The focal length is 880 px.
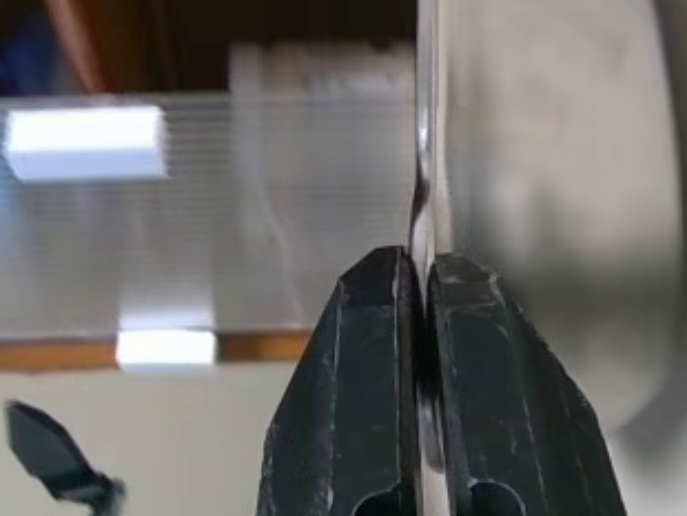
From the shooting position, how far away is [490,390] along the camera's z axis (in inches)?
3.22

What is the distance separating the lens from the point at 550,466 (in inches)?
2.94

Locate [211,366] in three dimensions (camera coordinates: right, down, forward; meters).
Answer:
(-0.090, 0.074, 0.596)

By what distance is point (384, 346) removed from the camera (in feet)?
0.288

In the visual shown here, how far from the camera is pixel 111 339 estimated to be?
593 millimetres

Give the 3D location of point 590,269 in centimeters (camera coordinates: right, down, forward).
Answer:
(4.4, 0.2, 15.6)

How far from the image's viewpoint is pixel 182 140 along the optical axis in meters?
0.399

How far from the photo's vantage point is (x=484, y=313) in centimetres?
9.2

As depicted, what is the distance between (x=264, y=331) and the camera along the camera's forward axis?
1.957 feet

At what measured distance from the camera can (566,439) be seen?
78mm

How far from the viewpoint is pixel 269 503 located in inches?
2.99
